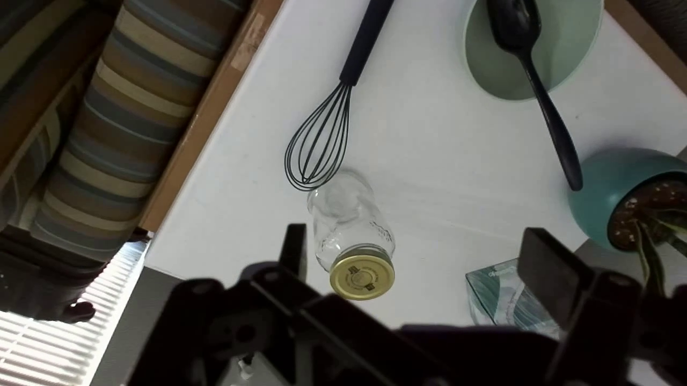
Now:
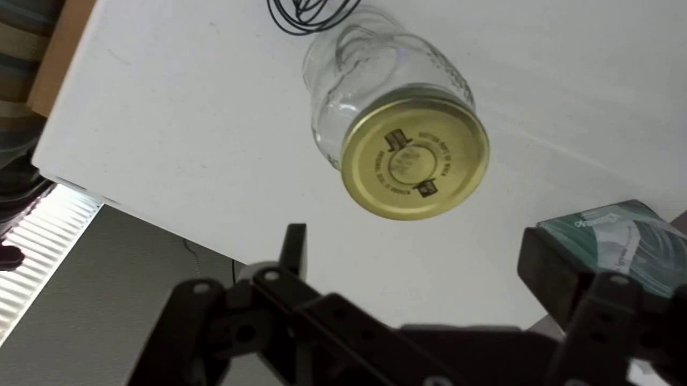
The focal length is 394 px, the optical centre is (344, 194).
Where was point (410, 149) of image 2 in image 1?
[360, 273]
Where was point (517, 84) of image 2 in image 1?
[437, 195]
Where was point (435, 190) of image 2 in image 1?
[373, 287]
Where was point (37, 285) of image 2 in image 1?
[103, 330]
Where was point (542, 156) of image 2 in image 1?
[461, 233]
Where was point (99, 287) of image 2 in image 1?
[148, 330]
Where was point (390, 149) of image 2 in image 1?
[351, 273]
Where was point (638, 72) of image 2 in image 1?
[511, 183]
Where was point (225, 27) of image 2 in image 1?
[262, 181]
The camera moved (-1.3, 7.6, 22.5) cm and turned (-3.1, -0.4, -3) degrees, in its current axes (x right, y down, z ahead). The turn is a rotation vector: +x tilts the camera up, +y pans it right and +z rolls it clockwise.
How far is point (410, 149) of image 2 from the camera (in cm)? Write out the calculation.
Match in image 1: (360, 273)
Lens distortion: small
With the camera's turn undone = (360, 273) rotated by (3.1, 0.4, 3) degrees = (359, 252)
Disparity in y = 252 - 149 = 103 px
Pixels from centre = 252 - 194 = 58 px
Depth = (focal length * move down - pixels from centre * move ahead) / disparity = (394 * 7.6 - 58 * 22.5) / 103 = (2994.4 - 1305) / 103 = 1689.4 / 103 = 16.4 cm
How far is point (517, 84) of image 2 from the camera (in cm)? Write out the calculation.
Match in image 1: (437, 195)
Lens distortion: small
With the camera's turn undone = (437, 195) rotated by (3.1, 0.4, 3) degrees = (440, 179)
Disparity in y = 179 - 84 = 95 px
Pixels from centre = 179 - 194 = -15 px
Depth = (focal length * move down - pixels from centre * move ahead) / disparity = (394 * 7.6 - (-15) * 22.5) / 95 = (2994.4 - (-337.5)) / 95 = 3331.9 / 95 = 35.1 cm
